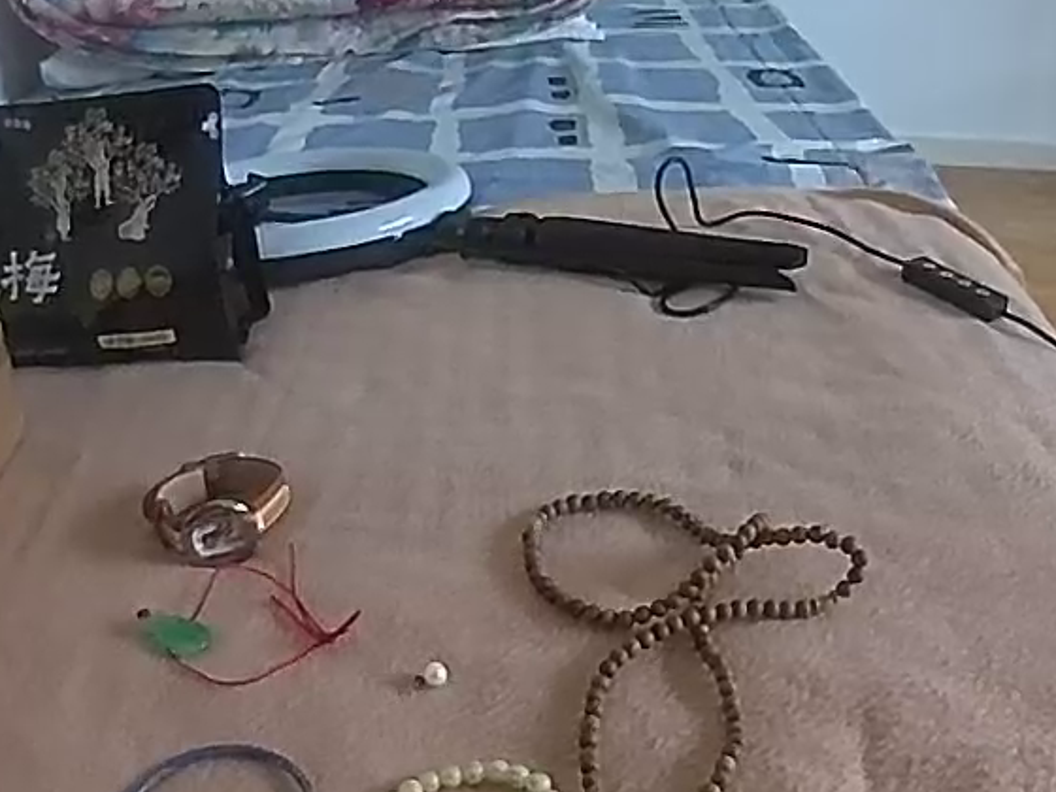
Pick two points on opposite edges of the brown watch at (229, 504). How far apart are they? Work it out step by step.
Actual size ≈ 6.0 cm
Endpoints: (161, 539), (286, 476)
Apparent size = √((286 - 161)² + (539 - 476)²) = 140 px
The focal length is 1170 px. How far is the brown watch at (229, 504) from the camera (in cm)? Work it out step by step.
Depth = focal length · actual size / apparent size = 1170 · 6.0 / 140 = 50.1 cm
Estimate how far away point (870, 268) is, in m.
0.711
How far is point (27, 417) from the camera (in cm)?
56.7
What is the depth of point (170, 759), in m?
0.372
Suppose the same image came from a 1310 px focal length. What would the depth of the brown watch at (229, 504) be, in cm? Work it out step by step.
Depth = focal length · actual size / apparent size = 1310 · 6.0 / 140 = 56.1 cm
